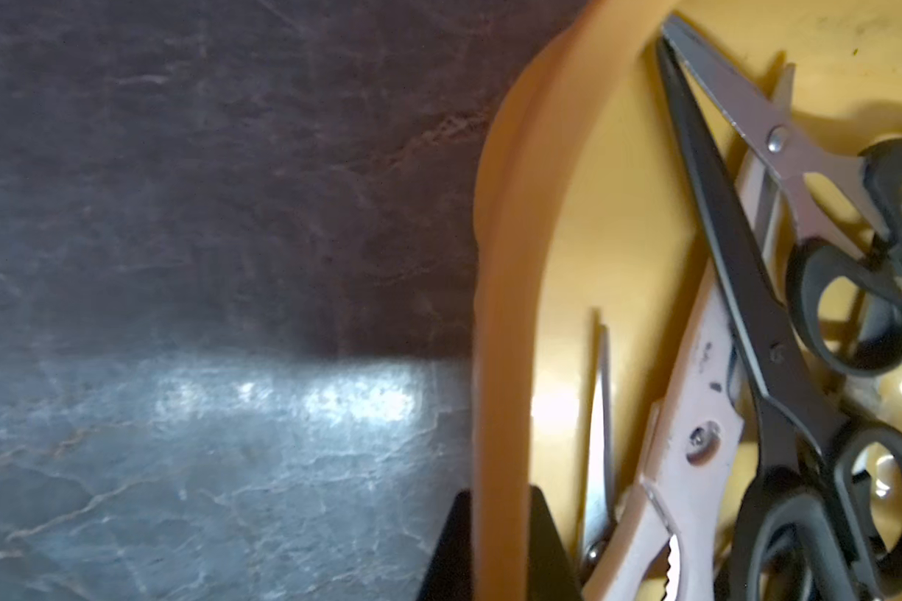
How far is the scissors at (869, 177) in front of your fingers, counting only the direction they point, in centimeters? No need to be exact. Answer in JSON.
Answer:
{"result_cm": 5}
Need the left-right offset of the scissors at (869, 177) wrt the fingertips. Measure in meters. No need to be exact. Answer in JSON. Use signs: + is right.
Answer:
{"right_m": 0.09}
